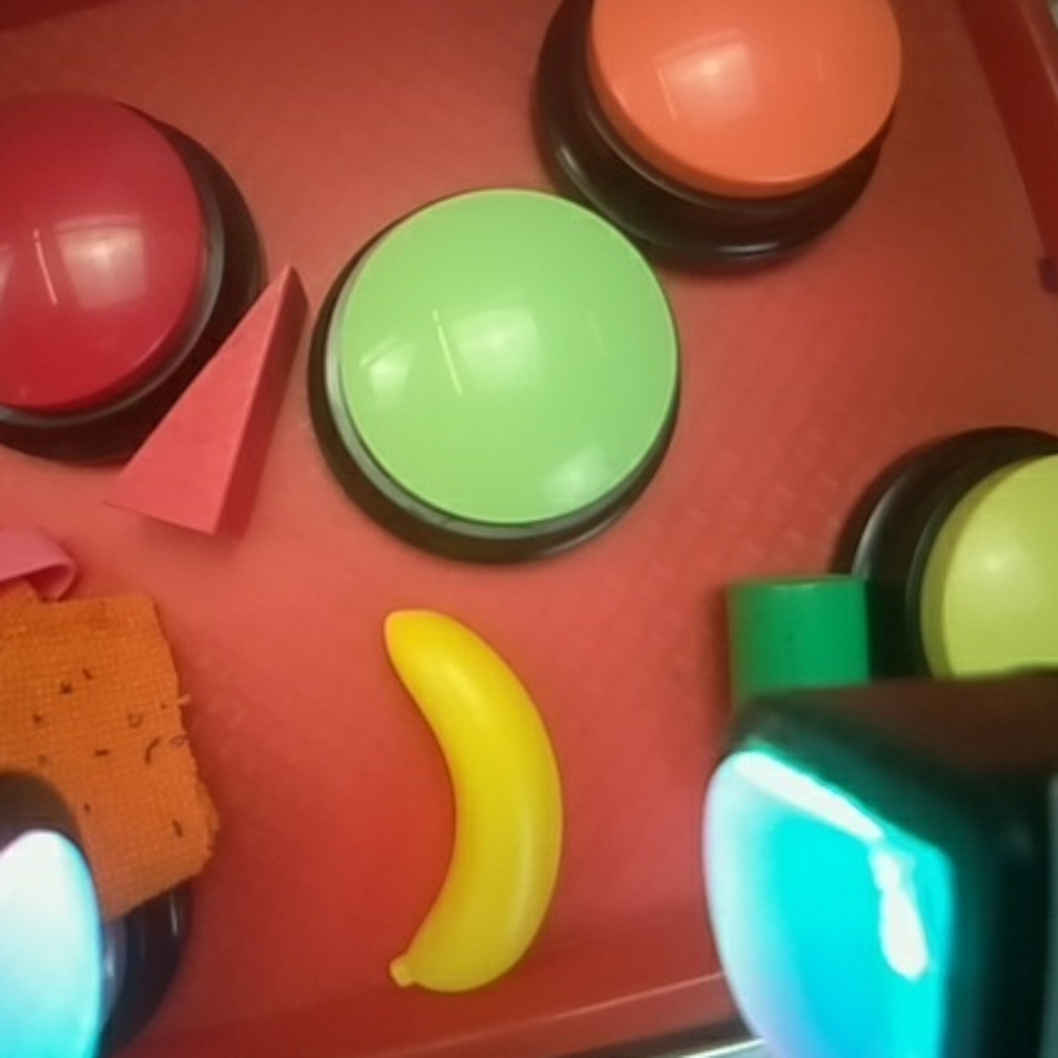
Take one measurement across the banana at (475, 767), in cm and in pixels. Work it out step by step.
Real size ≈ 8.6 cm
Endpoints: (472, 632), (480, 987)
Size in the image = √((480 − 472)² + (987 − 632)²) = 355 px
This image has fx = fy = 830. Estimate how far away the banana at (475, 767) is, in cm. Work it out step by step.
Depth = focal length × real size / size in the image = 830 × 8.6 / 355 = 20.1 cm
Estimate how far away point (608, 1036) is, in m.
0.19
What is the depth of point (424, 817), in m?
0.20
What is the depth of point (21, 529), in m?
0.19
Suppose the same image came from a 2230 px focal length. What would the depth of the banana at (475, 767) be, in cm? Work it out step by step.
Depth = focal length × real size / size in the image = 2230 × 8.6 / 355 = 54.0 cm
